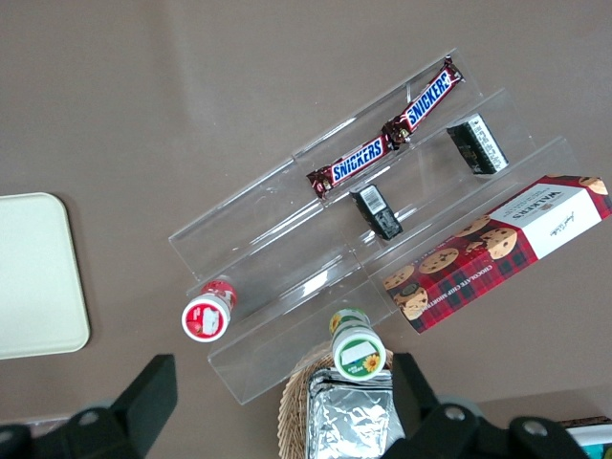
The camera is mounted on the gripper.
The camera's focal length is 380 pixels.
Could you check if the spot at pixel (328, 37) is closer to the camera than 1000 mm?
Yes

the depth at the spot at pixel (390, 235) in mm?
470 mm

Who is nearer to the camera, the spot at pixel (468, 404) or the spot at pixel (283, 353)?
The spot at pixel (283, 353)

How far into the scene is the spot at pixel (341, 179), counting from the camera in mm?
509 mm

